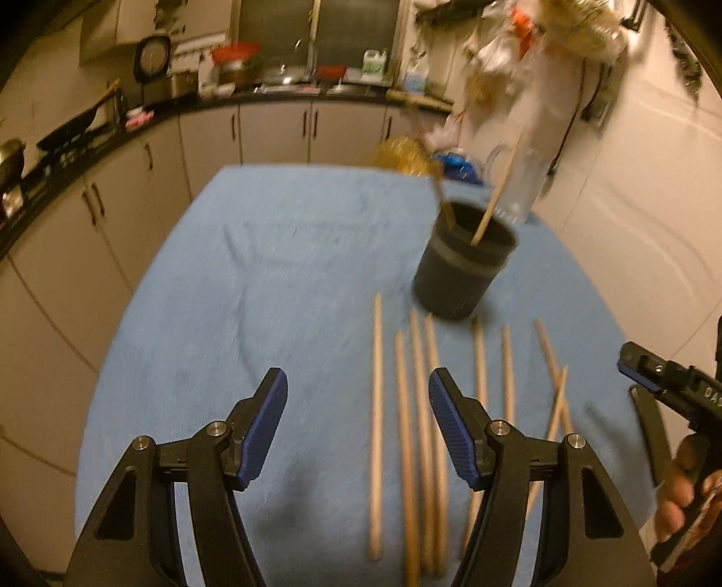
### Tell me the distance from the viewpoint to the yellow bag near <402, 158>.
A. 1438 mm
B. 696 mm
B. 696 mm

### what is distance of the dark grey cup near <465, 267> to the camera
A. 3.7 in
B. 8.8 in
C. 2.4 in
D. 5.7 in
B. 8.8 in

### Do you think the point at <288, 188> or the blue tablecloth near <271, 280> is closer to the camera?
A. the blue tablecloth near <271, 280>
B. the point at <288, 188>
A. the blue tablecloth near <271, 280>

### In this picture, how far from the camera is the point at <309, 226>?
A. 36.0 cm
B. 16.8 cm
A. 36.0 cm

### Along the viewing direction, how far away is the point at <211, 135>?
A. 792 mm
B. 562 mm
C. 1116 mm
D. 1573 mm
C. 1116 mm

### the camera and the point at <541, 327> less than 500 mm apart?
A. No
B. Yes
B. Yes

